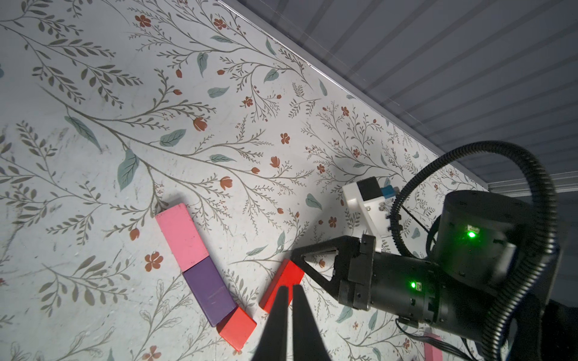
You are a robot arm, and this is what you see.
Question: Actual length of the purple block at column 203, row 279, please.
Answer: About 2.3 in, I think.

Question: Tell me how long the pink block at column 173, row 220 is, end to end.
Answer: 2.3 in end to end.

